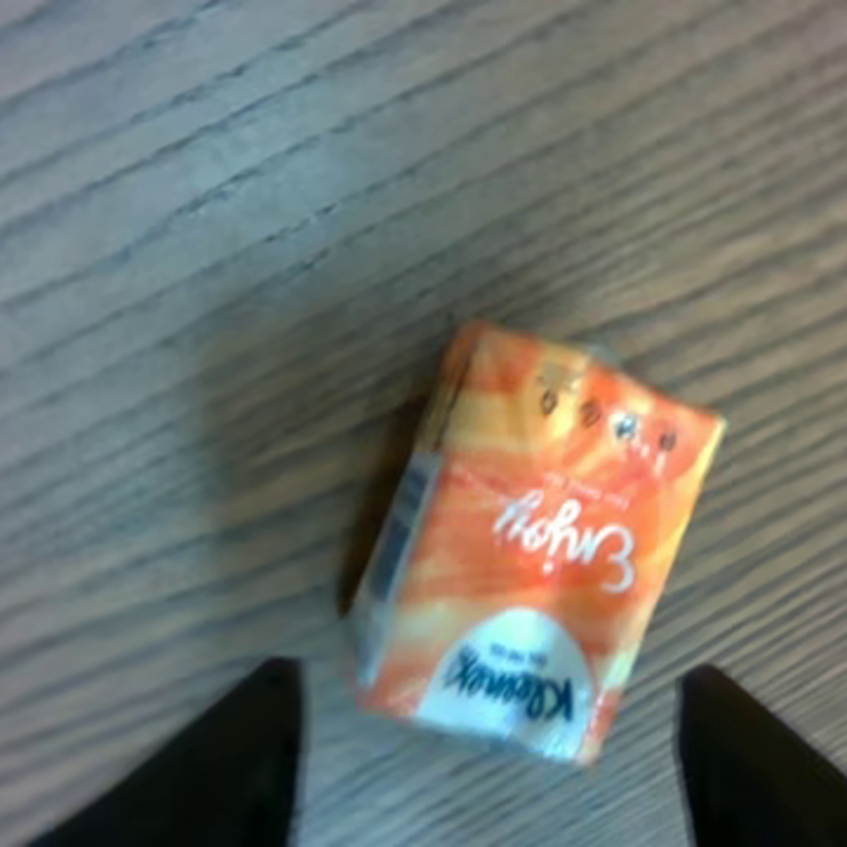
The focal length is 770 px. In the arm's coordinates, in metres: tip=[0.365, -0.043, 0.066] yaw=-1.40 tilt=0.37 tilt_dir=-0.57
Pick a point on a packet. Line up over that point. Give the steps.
Packet: pixel (514, 579)
Where the gripper would land: (434, 570)
Offset right in the image ≈ 0.015 m
Offset up in the image ≈ -0.003 m
Image right, in the arm's axes = (cos(yaw), sin(yaw)) = (cos(-1.40), sin(-1.40)) = (0.170, -0.985)
Image up, in the arm's axes = (-sin(yaw), cos(yaw)) = (0.985, 0.170)
Move = offset right · image right + offset up · image up = 0.015 · (0.170, -0.985) + (-0.003) · (0.985, 0.170) = (0.000, -0.015) m
Target = tip + move = (0.365, -0.043) + (0.000, -0.015) = (0.365, -0.058) m
Length of the move = √(0.000² + (-0.015)²) = 0.015 m
Lined up before the move (within 0.02 m)? 0.015 < 0.02, so yes
